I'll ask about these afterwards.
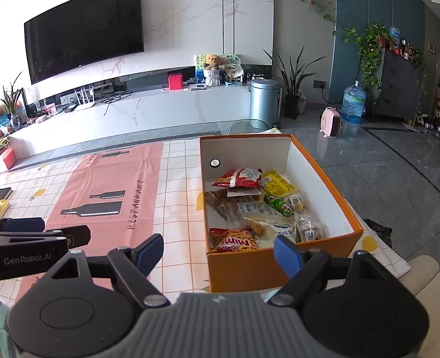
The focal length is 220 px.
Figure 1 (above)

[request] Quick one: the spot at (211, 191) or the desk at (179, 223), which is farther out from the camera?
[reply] The spot at (211, 191)
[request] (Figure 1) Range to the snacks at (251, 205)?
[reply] 42.2 cm
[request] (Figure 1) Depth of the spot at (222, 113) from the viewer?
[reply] 190.6 cm
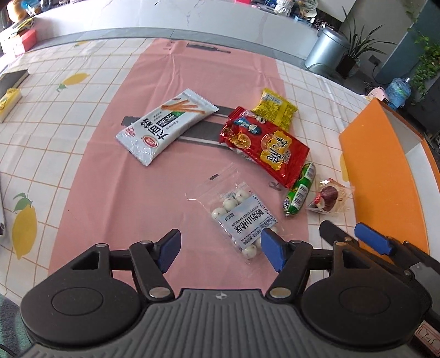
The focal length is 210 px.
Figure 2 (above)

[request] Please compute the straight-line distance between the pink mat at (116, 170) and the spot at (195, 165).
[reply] 9.9 cm
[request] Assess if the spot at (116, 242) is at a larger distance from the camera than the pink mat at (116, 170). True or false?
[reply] False
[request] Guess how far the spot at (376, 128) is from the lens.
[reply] 25.3 cm
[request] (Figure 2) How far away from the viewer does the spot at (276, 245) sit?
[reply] 11.1 cm
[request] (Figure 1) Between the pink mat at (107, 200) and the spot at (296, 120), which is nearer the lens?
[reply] The pink mat at (107, 200)
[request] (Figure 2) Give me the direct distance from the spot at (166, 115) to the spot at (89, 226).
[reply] 17.4 cm
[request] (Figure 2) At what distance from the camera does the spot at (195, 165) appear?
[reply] 25.3 cm
